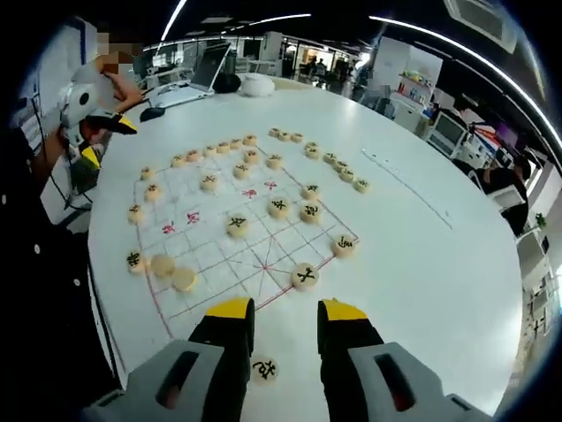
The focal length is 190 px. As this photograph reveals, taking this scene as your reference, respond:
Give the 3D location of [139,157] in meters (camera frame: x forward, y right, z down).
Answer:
(0.305, -0.307, -0.117)

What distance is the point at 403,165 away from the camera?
0.405 m

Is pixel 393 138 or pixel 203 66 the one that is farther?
pixel 203 66

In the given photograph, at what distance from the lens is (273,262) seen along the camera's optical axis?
7.68 inches

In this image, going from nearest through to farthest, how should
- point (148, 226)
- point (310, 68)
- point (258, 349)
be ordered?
point (258, 349) → point (148, 226) → point (310, 68)

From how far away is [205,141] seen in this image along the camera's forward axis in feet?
1.179

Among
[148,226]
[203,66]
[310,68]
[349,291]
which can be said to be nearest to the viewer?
[349,291]

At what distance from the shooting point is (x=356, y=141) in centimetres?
44.5

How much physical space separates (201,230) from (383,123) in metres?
0.829

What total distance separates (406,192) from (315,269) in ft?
0.924

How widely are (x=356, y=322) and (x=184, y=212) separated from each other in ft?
0.751

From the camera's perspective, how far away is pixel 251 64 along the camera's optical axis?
4.248 metres

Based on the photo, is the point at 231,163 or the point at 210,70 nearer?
the point at 231,163

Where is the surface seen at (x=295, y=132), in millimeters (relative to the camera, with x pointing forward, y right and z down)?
(429, 35, -193)

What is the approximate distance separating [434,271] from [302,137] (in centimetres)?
36.5

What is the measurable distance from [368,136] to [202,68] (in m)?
0.832

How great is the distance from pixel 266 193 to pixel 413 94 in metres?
3.984

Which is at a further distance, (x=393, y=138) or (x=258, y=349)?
(x=393, y=138)

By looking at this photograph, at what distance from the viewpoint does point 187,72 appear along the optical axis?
143.74 inches

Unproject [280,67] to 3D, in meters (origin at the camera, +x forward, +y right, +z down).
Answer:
(4.350, -0.045, -4.254)

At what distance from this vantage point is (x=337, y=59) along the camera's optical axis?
3.752 metres

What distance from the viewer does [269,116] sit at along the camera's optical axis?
493 mm

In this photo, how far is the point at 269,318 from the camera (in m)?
0.153
